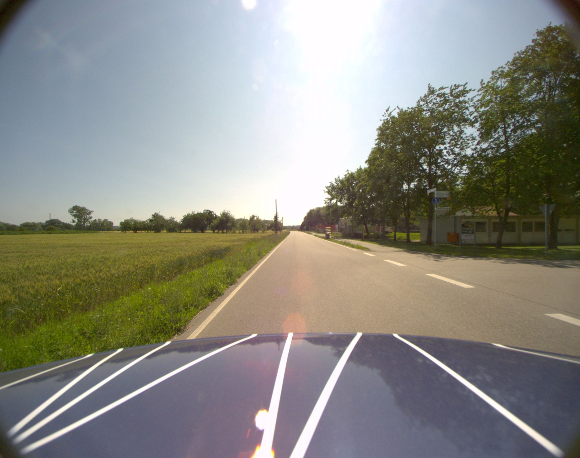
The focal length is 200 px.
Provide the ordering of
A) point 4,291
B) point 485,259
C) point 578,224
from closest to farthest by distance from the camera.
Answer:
1. point 4,291
2. point 485,259
3. point 578,224

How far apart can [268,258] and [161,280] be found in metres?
6.01

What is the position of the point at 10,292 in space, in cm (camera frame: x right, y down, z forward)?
(-516, 112, 374)

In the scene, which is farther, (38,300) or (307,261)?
(307,261)

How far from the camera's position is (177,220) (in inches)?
2879

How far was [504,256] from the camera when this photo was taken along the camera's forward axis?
439 inches

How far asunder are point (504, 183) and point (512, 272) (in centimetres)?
1127

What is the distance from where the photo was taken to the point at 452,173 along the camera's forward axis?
1923 centimetres

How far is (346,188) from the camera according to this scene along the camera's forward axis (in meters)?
38.6

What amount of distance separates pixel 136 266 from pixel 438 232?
2766 cm

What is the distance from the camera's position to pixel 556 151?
1104 cm

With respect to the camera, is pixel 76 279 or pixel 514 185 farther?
pixel 514 185

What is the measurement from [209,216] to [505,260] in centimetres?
7730

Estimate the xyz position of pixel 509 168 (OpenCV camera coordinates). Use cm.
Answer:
(1610, -459, 1501)

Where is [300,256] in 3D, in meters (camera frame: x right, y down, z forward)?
(0.57, 1.52, 12.15)

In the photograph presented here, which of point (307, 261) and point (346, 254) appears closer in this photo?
point (307, 261)

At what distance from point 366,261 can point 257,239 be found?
1692cm

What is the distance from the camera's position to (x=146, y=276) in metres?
5.65

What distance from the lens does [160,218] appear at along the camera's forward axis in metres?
76.9

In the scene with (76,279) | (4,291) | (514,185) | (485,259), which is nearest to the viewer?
(4,291)

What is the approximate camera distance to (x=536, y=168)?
12.7m

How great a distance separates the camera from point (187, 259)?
25.4 ft

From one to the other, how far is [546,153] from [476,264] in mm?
8469
